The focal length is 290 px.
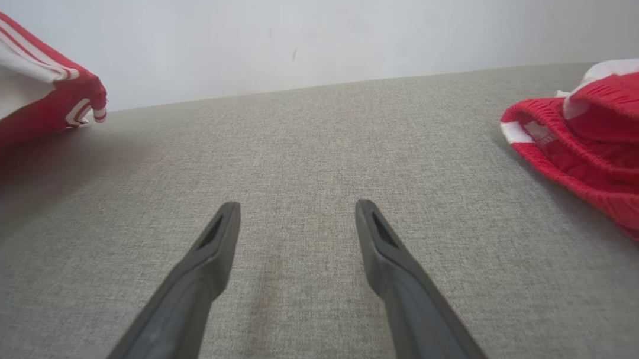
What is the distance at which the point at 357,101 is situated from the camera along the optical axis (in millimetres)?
277

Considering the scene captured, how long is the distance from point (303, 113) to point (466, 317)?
0.205 m

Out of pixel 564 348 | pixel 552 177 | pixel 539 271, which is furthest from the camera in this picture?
pixel 552 177

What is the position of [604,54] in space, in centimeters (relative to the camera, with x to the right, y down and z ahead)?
(42.8, -18.8, 43.1)

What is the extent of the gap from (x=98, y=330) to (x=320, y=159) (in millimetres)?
154

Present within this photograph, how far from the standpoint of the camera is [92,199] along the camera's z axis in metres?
0.200

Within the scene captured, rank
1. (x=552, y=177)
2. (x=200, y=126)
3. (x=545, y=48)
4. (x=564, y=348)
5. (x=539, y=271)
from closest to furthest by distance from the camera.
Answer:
(x=564, y=348) < (x=539, y=271) < (x=552, y=177) < (x=200, y=126) < (x=545, y=48)

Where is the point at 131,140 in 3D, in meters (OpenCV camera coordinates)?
(-0.180, -0.037, 0.267)

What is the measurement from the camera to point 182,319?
63 millimetres

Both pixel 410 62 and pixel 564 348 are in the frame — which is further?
pixel 410 62

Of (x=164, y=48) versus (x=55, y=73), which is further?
(x=164, y=48)

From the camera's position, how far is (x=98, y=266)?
0.507ft

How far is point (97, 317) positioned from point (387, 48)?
0.468 m

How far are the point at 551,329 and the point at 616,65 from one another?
6.18 inches

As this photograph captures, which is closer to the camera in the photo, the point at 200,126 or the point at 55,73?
the point at 55,73

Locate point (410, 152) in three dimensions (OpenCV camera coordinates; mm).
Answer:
(61, -18, 198)

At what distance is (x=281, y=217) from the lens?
166mm

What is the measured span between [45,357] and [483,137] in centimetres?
27.6

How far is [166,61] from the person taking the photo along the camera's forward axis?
483 mm

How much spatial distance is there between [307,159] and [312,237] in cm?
6.8

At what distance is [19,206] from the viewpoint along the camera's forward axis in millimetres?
207

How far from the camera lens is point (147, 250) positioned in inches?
6.26

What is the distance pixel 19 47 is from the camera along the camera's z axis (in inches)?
5.90
